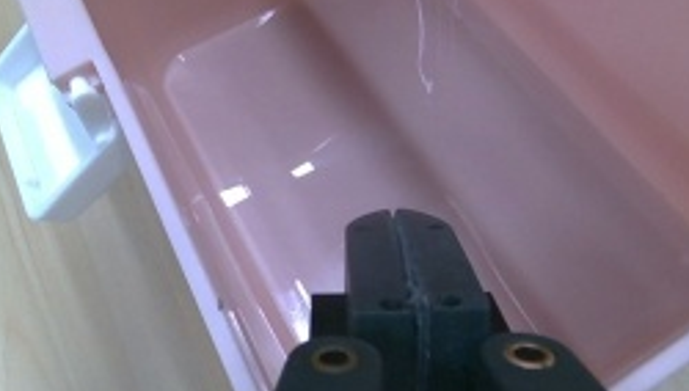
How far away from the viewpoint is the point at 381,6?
10.86 inches

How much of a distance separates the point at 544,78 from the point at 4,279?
229 mm

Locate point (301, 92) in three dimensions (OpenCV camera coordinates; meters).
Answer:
(-0.018, -0.044, 0.257)

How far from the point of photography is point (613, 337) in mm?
199

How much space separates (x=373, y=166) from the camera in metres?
0.237

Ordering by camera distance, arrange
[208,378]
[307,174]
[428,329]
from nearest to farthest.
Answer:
1. [428,329]
2. [208,378]
3. [307,174]

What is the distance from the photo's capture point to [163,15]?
0.254 m

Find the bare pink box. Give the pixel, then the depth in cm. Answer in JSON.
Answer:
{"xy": [530, 61], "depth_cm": 25.3}

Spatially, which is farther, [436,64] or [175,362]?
[436,64]

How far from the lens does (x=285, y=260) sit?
8.68 inches

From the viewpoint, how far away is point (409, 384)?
8.0 centimetres

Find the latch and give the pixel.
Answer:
(53,130)

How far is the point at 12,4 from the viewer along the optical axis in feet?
0.993

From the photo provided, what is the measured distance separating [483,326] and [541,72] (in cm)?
19.3

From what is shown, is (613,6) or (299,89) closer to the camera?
(613,6)

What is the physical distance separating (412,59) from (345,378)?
21.1 cm

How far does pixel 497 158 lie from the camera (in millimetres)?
234

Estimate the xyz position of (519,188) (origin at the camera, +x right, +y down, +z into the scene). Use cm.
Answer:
(6.6, -0.2, 22.7)

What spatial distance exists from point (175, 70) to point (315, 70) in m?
0.063
